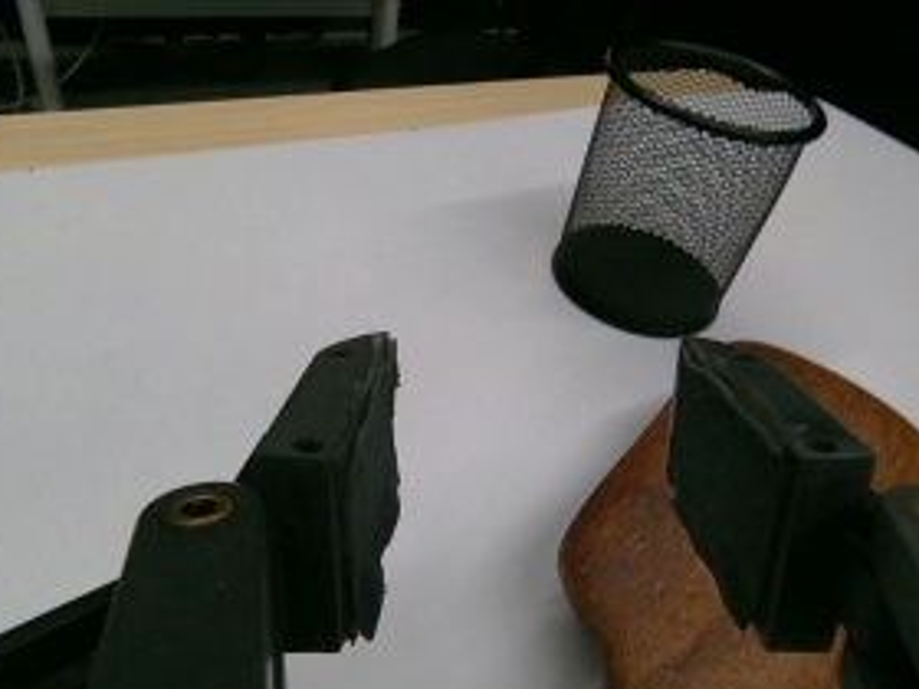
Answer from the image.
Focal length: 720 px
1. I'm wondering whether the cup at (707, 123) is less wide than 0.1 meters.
Yep
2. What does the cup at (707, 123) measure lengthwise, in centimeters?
12.4 centimeters
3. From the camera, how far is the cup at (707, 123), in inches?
9.8 inches
